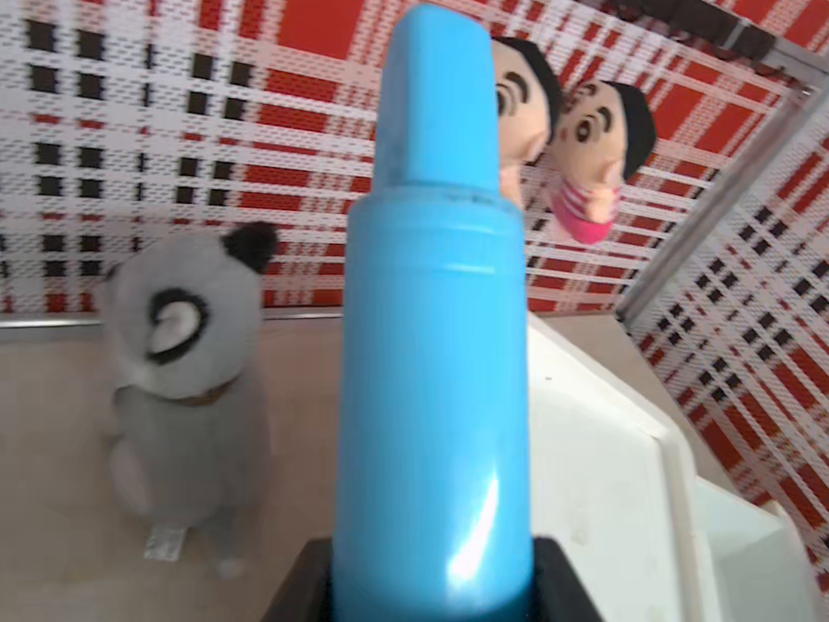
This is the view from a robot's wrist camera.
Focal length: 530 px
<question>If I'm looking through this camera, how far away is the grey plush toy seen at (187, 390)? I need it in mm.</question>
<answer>382 millimeters.</answer>
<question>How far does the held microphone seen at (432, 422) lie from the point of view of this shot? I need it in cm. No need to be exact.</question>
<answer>8 centimeters.</answer>
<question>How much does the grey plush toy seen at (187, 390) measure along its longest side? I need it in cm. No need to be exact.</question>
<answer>26 centimeters.</answer>
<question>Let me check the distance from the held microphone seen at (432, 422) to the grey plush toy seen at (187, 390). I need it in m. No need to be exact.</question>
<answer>0.36 meters.</answer>
